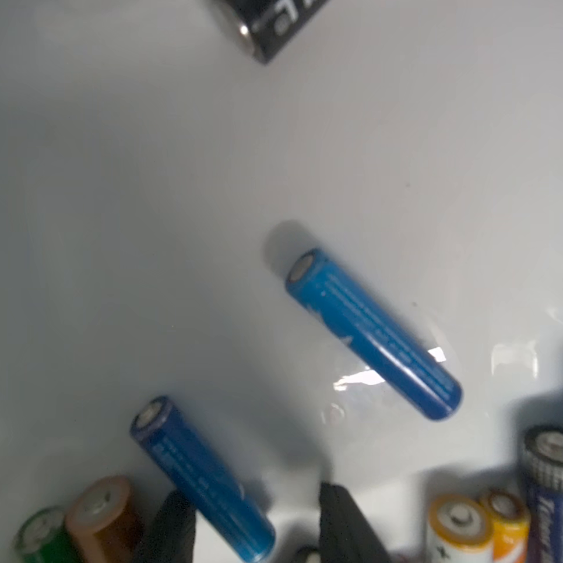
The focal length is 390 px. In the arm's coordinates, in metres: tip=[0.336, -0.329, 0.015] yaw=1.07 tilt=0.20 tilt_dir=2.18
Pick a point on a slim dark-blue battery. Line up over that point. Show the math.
Slim dark-blue battery: pixel (201, 478)
Going straight down, the gripper lands at: (259, 486)
Error right in the image: about -0.013 m
Error up in the image: about 0.010 m
Image right, in the arm's axes = (cos(yaw), sin(yaw)) = (cos(1.07), sin(1.07)) = (0.480, 0.877)
Image up, in the arm's axes = (-sin(yaw), cos(yaw)) = (-0.877, 0.480)
Move = error right * image right + error up * image up = -0.013 * (0.480, 0.877) + 0.010 * (-0.877, 0.480) = (-0.015, -0.007) m
Target = tip + move = (0.336, -0.329) + (-0.015, -0.007) = (0.321, -0.336) m
Distance to move = sqrt((-0.015)^2 + (-0.007)^2) = 0.017 m
Lined up already (within 0.02 m)? 0.017 < 0.02, so yes
